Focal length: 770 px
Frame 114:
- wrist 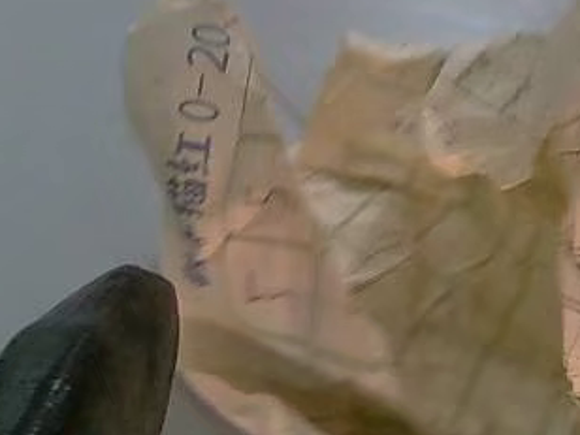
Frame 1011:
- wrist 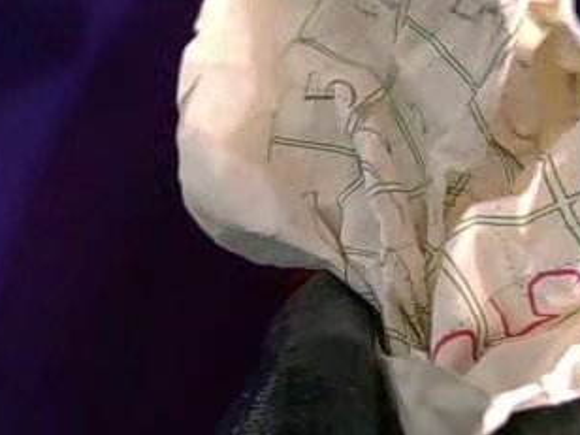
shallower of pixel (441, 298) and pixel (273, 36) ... Pixel (441, 298)
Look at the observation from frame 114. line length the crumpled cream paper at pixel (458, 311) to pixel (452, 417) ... 1.7 cm
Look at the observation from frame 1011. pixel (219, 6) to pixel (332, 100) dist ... 2.4 cm
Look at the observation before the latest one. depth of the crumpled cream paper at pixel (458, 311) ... 12.3 cm
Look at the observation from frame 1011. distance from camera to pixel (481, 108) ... 9.2 cm
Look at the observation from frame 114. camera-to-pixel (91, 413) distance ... 7.1 cm
